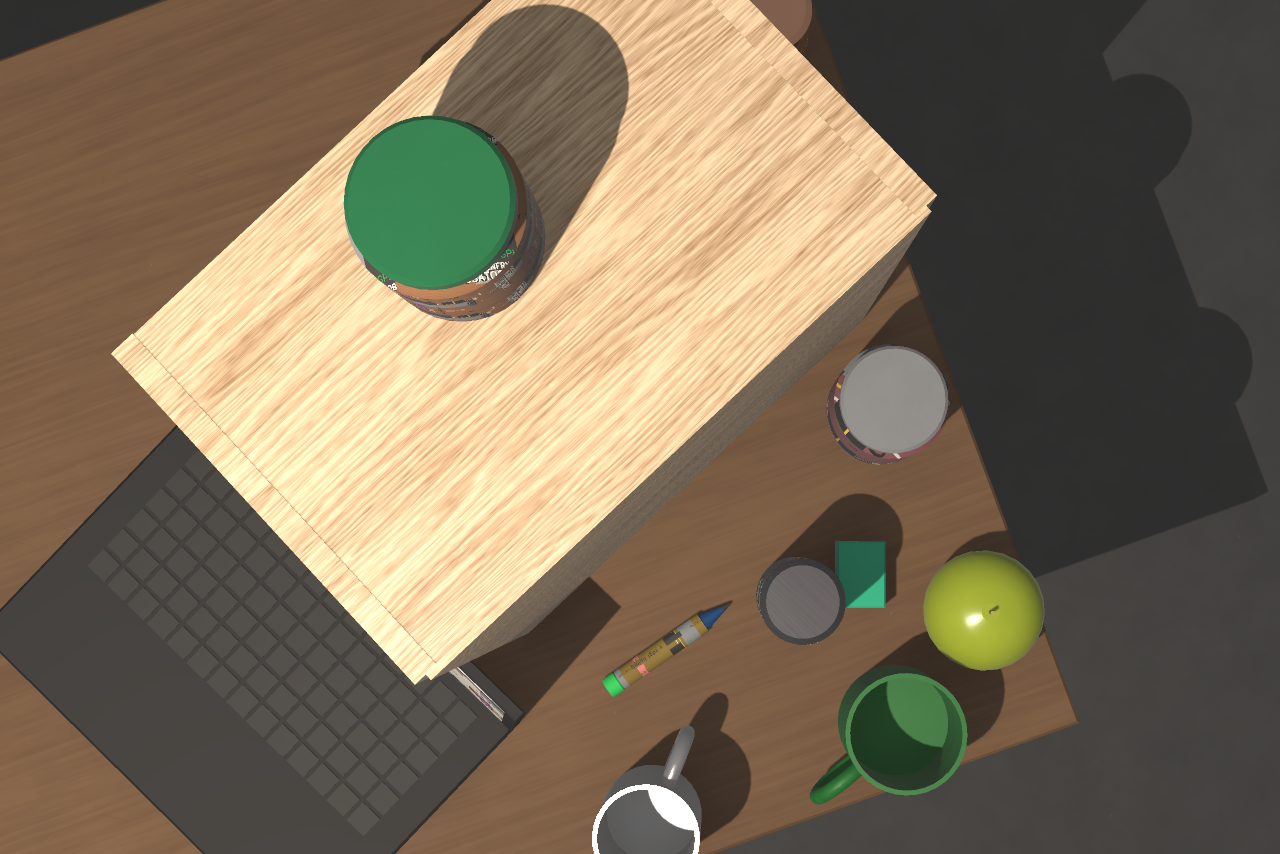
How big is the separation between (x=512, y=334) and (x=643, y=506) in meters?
0.24

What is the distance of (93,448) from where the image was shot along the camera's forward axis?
144.0 centimetres

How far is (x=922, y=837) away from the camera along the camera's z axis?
2.13 m

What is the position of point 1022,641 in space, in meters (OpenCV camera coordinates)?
(0.246, 0.138, 1.347)

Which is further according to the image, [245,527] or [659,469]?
[245,527]

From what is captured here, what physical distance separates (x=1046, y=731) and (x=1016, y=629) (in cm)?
10.3

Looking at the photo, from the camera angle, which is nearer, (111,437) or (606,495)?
(606,495)

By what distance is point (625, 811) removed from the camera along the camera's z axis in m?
1.41

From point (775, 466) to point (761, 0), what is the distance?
31.6 cm

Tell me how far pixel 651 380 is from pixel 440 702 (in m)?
0.52

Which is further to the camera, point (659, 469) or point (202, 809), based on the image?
point (202, 809)

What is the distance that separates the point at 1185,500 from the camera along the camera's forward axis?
2.14 m

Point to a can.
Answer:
[800, 600]

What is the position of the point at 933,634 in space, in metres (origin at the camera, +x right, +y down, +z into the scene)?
(0.191, 0.135, 1.364)

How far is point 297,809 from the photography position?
55.50 inches

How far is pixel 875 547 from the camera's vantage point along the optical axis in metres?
1.39

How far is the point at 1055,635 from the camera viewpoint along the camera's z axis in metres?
2.14

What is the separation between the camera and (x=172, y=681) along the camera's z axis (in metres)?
1.42

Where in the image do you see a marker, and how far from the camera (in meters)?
[661, 651], 1.403 meters
